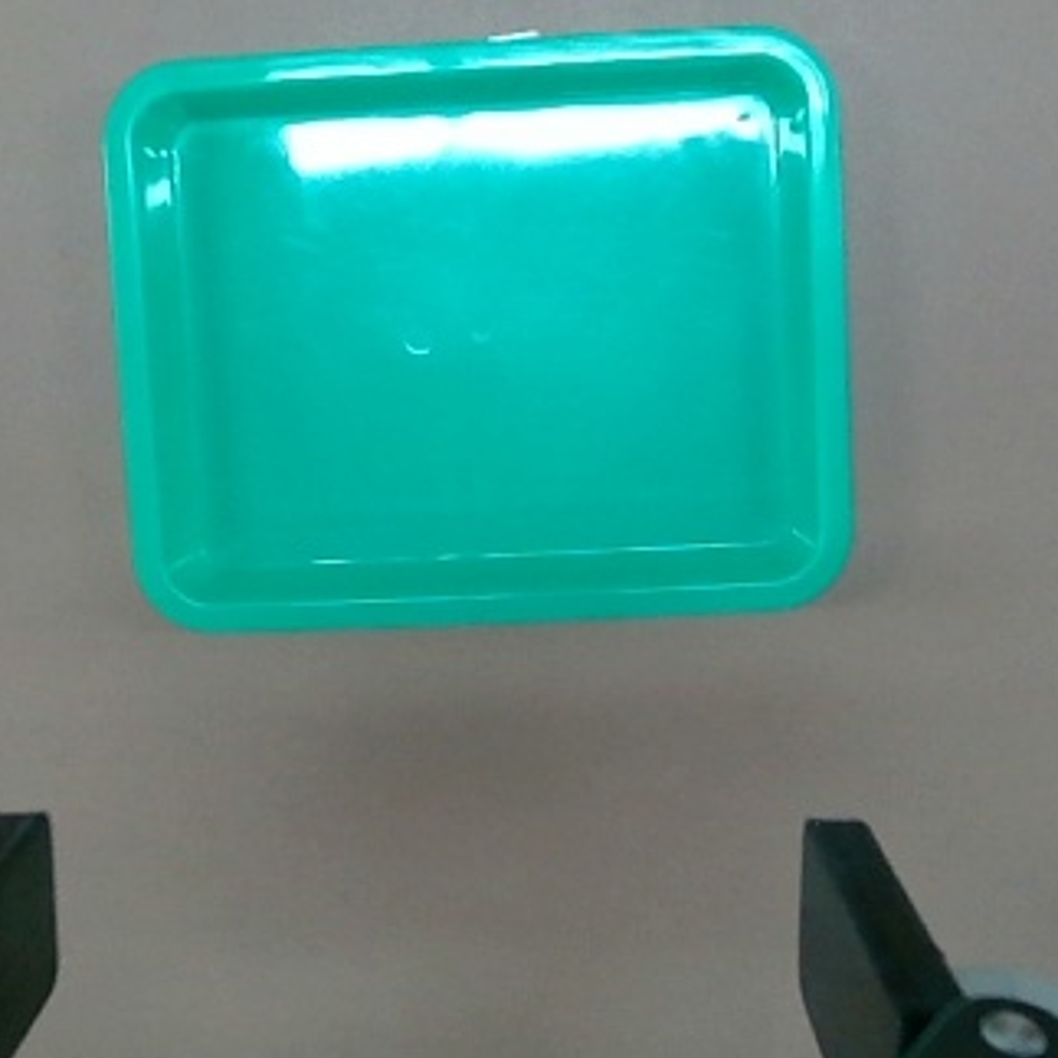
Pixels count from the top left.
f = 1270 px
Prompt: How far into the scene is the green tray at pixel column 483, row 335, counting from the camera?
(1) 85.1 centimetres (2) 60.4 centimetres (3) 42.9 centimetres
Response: 2

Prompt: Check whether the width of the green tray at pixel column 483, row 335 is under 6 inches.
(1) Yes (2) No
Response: 2

